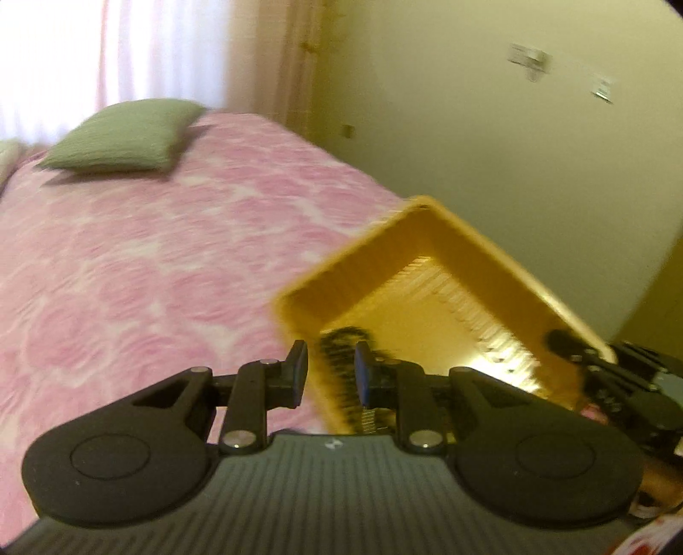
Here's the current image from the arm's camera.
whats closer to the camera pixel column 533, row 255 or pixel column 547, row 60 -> Pixel column 547, row 60
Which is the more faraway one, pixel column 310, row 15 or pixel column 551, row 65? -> Pixel column 310, row 15
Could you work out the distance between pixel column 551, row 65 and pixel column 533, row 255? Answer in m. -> 0.819 metres
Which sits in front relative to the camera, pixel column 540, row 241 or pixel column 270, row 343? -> Pixel column 270, row 343
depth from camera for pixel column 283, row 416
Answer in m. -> 0.259 metres
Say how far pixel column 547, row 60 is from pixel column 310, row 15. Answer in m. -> 1.345 metres
